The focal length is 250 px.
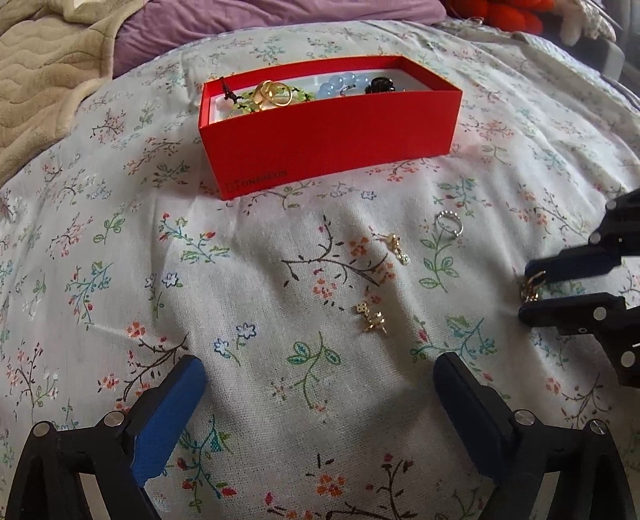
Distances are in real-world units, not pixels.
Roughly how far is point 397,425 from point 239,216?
144mm

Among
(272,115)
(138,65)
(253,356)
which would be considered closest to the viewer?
(253,356)

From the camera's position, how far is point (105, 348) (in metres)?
0.122

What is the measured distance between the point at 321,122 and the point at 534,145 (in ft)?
0.691

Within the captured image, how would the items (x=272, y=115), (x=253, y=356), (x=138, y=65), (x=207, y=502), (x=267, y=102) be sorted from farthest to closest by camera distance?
1. (x=138, y=65)
2. (x=267, y=102)
3. (x=272, y=115)
4. (x=253, y=356)
5. (x=207, y=502)

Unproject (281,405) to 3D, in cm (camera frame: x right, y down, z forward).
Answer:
(-1.6, 5.6, 11.2)

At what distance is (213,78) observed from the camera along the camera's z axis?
0.953ft

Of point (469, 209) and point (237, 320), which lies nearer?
point (237, 320)

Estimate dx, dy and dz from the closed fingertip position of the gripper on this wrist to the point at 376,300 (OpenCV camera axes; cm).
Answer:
(2.7, -2.0, 0.7)

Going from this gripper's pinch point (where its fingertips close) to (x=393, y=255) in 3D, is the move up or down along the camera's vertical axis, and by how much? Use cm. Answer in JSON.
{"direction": "up", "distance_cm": 4.2}

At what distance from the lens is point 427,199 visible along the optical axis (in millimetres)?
174

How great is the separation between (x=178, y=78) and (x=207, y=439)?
39.5 centimetres

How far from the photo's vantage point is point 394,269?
14.5 cm

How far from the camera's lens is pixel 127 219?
0.174m

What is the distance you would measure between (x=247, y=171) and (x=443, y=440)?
0.599 feet

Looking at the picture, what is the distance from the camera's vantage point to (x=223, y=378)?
0.116m

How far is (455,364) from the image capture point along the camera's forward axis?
98mm

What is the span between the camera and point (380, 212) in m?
0.167

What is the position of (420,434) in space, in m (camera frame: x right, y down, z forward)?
(0.039, 0.066, 0.099)

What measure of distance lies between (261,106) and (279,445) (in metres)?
0.210

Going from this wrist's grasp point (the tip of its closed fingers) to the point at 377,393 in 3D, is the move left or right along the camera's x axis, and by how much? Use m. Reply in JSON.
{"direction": "right", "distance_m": 0.024}

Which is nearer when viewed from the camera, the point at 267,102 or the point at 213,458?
the point at 213,458

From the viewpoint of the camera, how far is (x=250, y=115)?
0.487ft

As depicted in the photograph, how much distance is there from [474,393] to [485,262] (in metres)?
0.090

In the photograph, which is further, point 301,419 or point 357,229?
point 357,229

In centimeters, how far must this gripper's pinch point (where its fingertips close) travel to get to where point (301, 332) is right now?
1.1

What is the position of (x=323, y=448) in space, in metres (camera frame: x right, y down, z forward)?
(0.001, 0.070, 0.099)
